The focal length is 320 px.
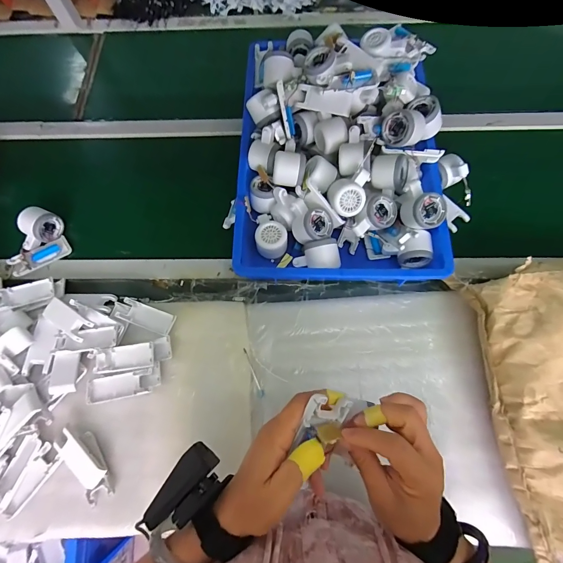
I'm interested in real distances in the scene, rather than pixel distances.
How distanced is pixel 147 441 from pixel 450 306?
550mm

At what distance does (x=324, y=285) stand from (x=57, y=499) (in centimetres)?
54.1

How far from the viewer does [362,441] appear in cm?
26.5

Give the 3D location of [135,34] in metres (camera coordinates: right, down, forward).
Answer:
(-0.379, -0.640, 0.831)

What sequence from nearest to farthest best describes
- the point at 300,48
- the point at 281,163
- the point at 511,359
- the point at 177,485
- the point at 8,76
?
the point at 177,485 → the point at 511,359 → the point at 281,163 → the point at 300,48 → the point at 8,76

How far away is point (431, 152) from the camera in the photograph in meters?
0.56

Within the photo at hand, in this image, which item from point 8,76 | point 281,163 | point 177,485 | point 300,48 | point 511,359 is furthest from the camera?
point 8,76

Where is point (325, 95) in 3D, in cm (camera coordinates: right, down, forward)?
(7.6, -32.2, 55.5)

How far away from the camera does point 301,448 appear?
269 mm

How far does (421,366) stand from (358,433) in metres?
0.32

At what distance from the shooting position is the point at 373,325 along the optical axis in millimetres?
559

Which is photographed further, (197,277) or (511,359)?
(197,277)

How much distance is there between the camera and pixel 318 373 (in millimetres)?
542

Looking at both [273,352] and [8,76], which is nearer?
[273,352]

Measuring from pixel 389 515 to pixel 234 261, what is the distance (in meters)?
0.40

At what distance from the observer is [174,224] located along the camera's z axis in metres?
0.80

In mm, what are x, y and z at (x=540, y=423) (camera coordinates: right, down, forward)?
(361, 199, 448)

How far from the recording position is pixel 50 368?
0.53 m

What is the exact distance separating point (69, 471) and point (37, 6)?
1136mm

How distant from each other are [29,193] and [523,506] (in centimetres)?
105.0

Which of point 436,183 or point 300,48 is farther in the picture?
point 300,48

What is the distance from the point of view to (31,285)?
0.58m

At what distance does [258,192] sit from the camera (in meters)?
0.60
